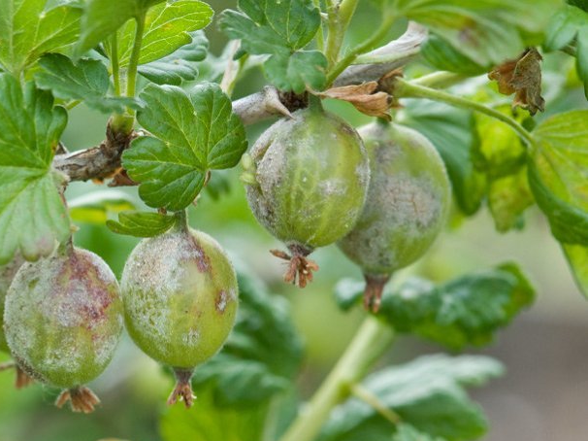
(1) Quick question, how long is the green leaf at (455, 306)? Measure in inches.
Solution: 1.4
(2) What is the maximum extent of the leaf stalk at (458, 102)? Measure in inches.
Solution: 0.8
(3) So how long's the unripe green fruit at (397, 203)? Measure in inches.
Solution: 1.1
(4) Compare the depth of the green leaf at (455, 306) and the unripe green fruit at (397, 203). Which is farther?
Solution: green leaf
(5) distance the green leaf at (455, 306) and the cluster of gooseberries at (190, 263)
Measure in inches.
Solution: 3.6
